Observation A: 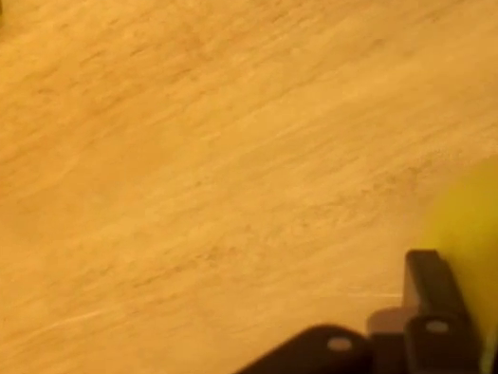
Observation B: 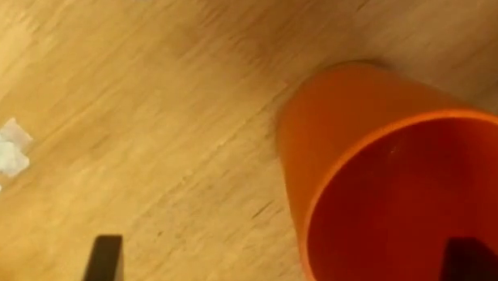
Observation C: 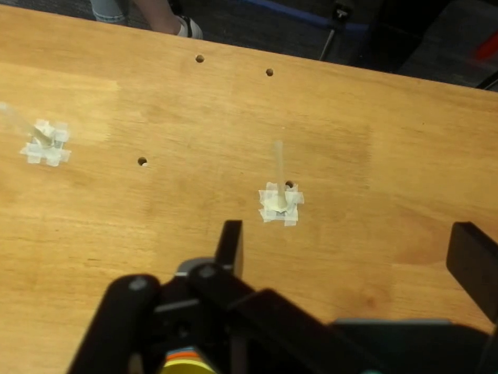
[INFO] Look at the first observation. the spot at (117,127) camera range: 31.9 cm
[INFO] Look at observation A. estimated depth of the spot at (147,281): 33.5 cm
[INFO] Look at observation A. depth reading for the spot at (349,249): 31.3 cm
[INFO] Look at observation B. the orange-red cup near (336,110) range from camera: 20.3 cm
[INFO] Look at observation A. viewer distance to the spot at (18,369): 35.9 cm
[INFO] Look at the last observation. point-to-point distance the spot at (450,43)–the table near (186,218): 133.5 cm
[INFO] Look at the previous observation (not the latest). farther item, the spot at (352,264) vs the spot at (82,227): the spot at (82,227)
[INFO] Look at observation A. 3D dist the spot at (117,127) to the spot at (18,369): 13.7 cm
